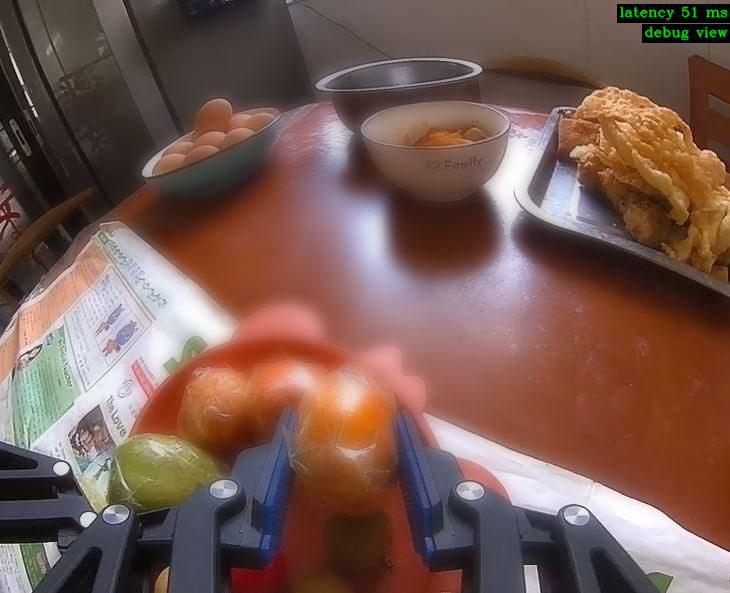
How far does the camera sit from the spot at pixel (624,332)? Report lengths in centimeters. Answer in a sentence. Relative to the camera, the spot at pixel (624,332) sits at a depth of 16.4 centimeters.
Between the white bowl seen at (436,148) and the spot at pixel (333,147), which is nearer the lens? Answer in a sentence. Of the spot at pixel (333,147) and the white bowl seen at (436,148), the shallower in depth is the white bowl seen at (436,148).
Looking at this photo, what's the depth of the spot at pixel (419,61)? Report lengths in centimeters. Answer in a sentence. From where the picture was taken, the spot at pixel (419,61) is about 41.2 centimeters away.
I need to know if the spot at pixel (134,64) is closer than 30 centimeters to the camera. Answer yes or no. no
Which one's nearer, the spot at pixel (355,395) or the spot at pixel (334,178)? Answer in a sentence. Of the spot at pixel (355,395) and the spot at pixel (334,178), the camera is closer to the spot at pixel (355,395).
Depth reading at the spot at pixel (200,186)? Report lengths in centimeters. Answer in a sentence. Judging by eye, the spot at pixel (200,186) is 35.3 centimeters from the camera.
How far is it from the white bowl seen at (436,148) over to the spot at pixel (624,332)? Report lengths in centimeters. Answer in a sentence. A straight line from the white bowl seen at (436,148) to the spot at pixel (624,332) would be 15.7 centimeters long.
